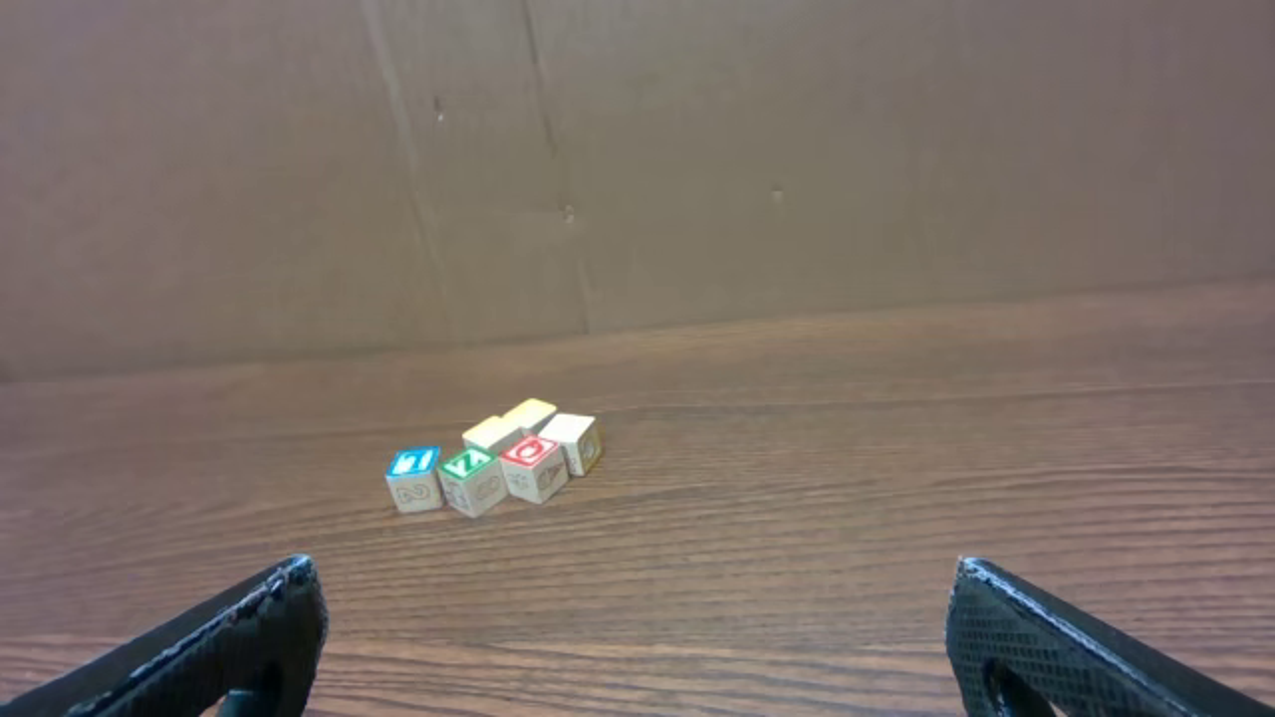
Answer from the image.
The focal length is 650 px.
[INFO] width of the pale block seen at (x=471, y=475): 4.1 cm
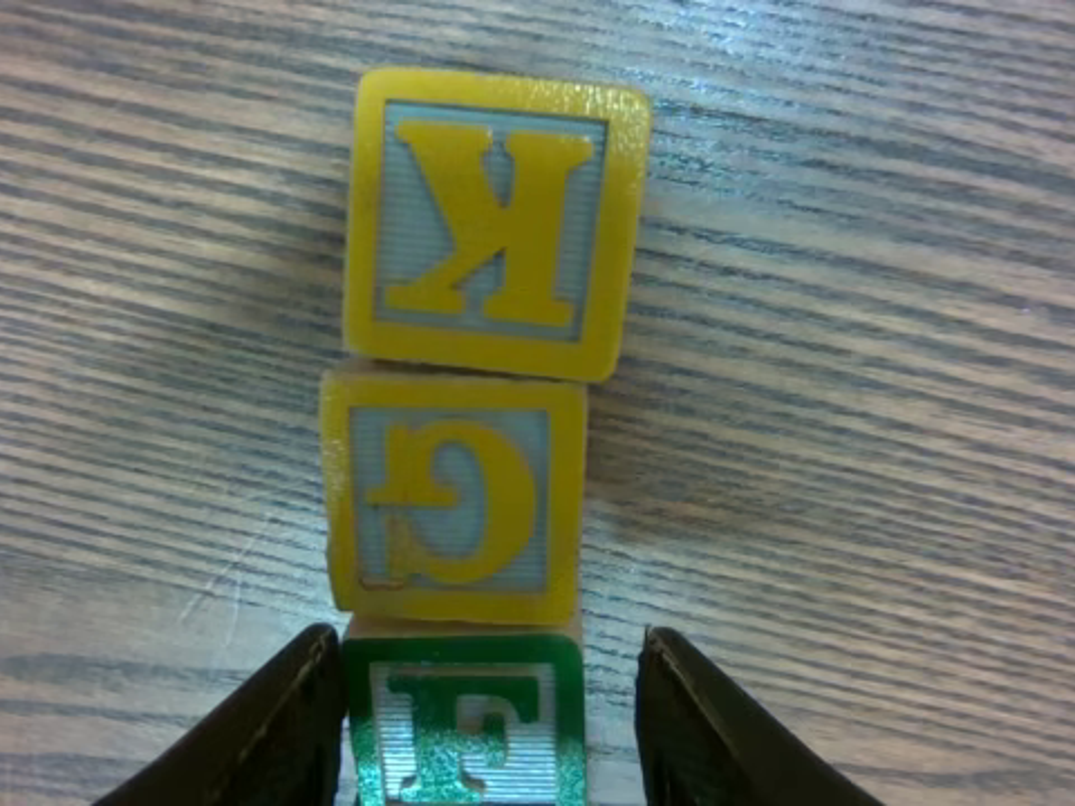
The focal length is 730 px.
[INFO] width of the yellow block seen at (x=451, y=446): 2.9 cm
